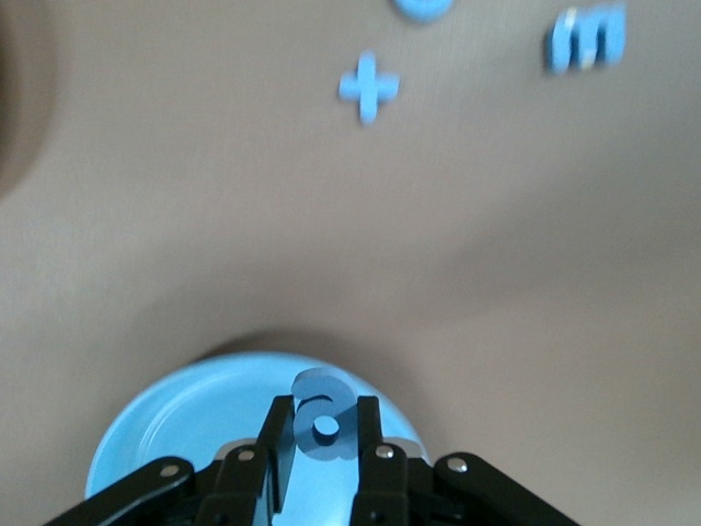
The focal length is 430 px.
What's the depth of the blue letter at 323,419 in this frame?
A: 0.300 metres
B: 0.155 metres
B

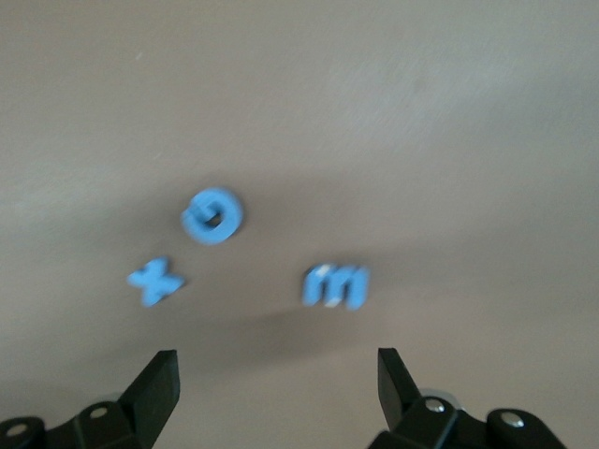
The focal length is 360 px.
What's the depth of point 226,431 in this frame?
A: 0.253 metres
B: 0.166 metres
A

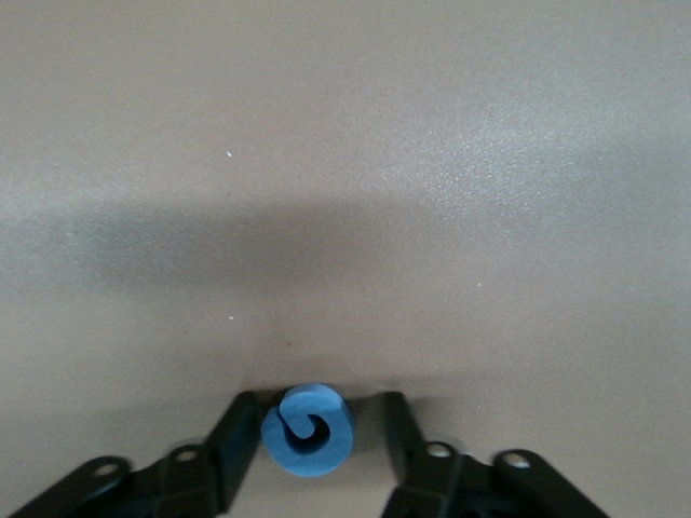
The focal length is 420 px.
What's the depth of the round blue letter at 308,428 in this frame?
A: 0.147 metres
B: 0.085 metres
A

